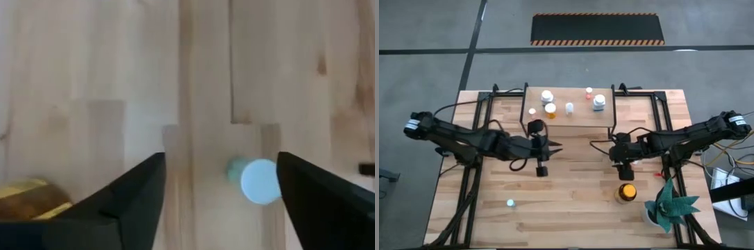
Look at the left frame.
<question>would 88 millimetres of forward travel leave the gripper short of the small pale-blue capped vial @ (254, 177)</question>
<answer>No</answer>
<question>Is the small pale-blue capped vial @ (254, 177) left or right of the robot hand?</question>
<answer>Right</answer>
